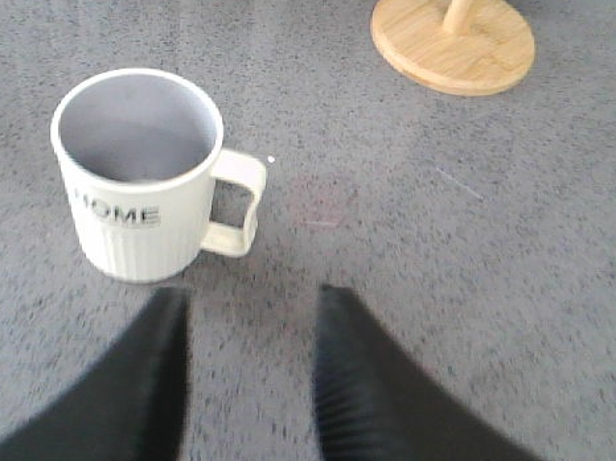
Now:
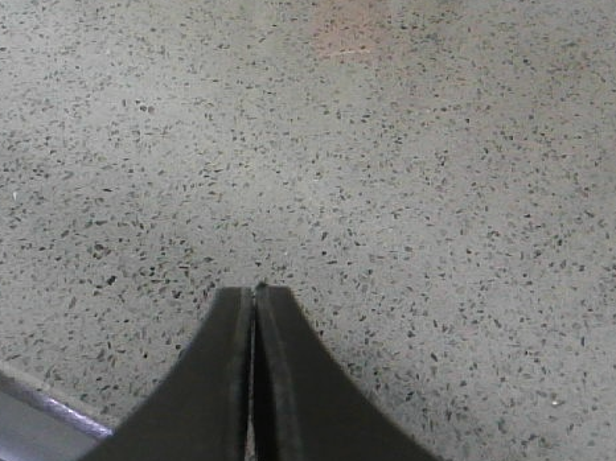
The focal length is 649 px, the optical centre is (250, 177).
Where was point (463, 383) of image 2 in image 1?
out of view
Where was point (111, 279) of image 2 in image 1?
out of view
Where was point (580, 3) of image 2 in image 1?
[502, 303]
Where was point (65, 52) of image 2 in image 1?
[48, 364]
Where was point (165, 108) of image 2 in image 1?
hidden
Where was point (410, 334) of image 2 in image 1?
out of view
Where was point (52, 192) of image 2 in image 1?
out of view
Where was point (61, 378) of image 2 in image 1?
out of view
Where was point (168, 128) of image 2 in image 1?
hidden
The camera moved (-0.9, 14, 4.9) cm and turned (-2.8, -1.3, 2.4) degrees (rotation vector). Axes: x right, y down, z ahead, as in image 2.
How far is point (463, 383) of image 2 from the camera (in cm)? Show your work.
Match in image 1: out of view, so can't triangulate
Depth by eye ≈ 22.1 cm
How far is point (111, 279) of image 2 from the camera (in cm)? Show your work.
Match in image 1: out of view, so can't triangulate
Depth by eye ≈ 23.3 cm
